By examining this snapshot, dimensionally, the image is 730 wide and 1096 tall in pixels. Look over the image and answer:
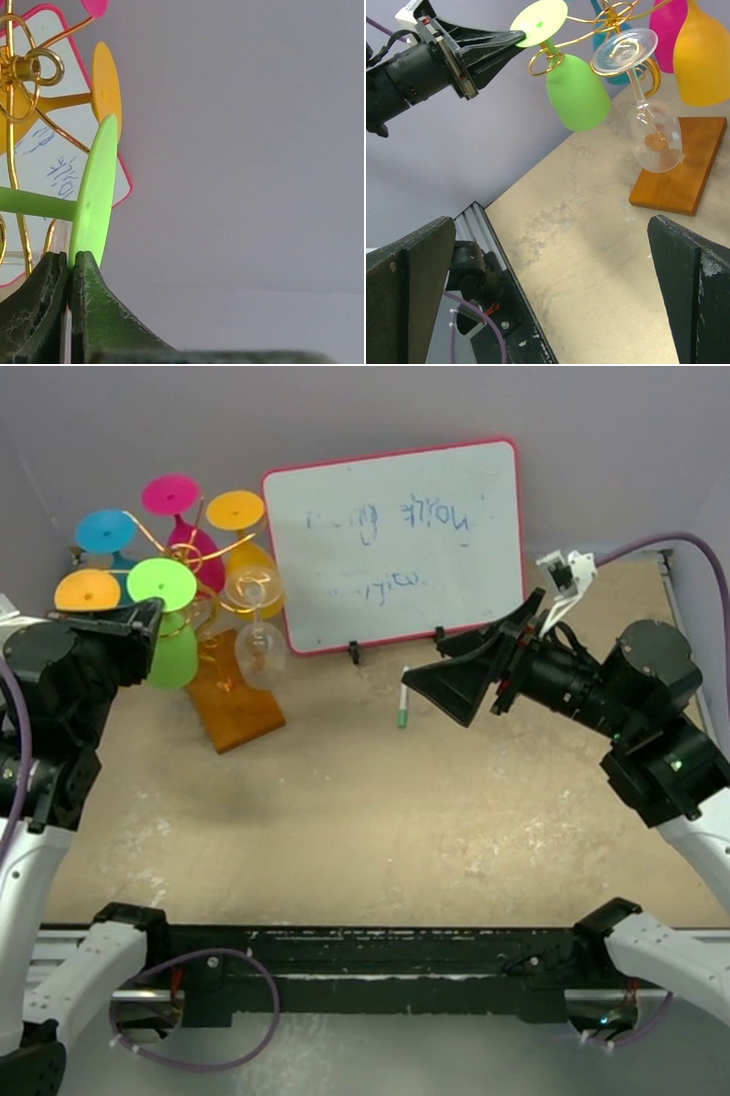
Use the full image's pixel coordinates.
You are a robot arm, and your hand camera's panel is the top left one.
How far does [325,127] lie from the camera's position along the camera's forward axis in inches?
26.91

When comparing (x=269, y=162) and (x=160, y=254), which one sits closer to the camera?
(x=269, y=162)

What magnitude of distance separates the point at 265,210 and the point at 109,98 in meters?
0.56

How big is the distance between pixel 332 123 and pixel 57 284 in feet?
2.06

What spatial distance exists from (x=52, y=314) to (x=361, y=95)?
628 millimetres

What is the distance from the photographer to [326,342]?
3.181 ft

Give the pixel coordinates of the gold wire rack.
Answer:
(12,68)

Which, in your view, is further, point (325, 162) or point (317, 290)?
point (317, 290)

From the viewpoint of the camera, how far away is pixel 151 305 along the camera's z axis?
104.5 cm

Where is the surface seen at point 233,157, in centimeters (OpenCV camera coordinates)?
(7.9, -3.9, 73.5)

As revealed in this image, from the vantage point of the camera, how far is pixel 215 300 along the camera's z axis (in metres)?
1.04

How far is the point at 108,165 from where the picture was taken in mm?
171

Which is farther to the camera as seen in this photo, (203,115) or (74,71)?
(203,115)

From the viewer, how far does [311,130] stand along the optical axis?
688 millimetres

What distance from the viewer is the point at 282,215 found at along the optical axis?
0.84 meters

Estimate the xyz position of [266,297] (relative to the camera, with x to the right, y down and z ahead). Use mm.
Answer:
(186, 265, 1042)

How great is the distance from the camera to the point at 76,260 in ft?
0.41

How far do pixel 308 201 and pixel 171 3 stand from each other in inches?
17.02
